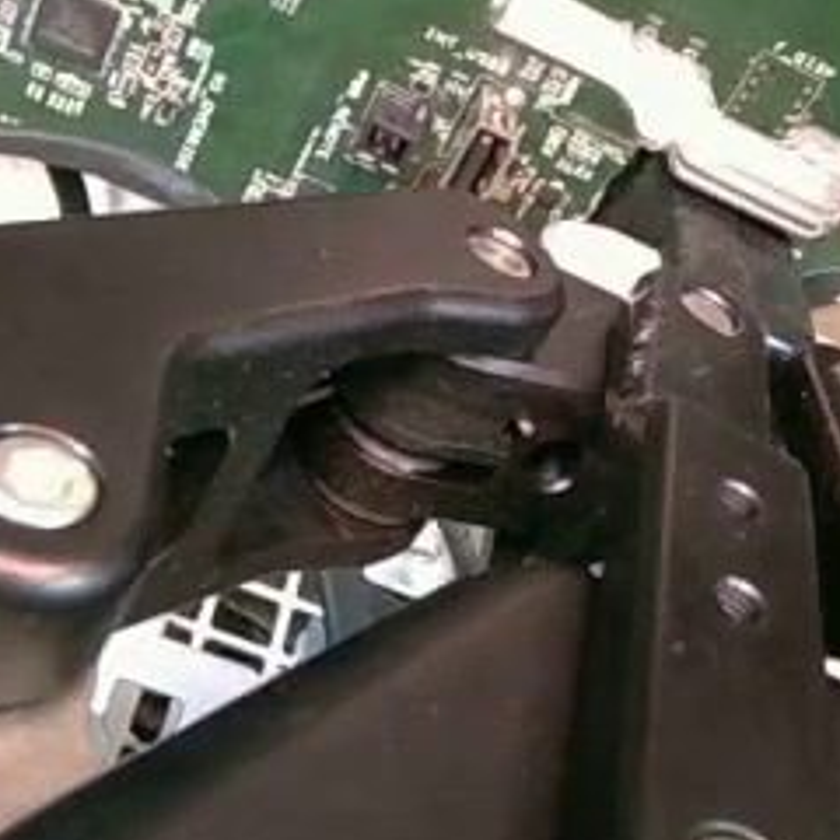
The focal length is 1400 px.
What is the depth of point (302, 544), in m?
0.105
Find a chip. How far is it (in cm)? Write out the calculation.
Position in the image: (71, 22)
Edges: (34, 8), (114, 43)
Size in the image = √((114 − 34)² + (43 − 8)²) = 87 px
Actual size ≈ 1.2 cm
Depth = focal length × actual size ÷ size in the image = 1400 × 1.2 ÷ 87 = 19.3 cm
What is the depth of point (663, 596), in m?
0.079
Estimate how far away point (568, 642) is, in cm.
8.1
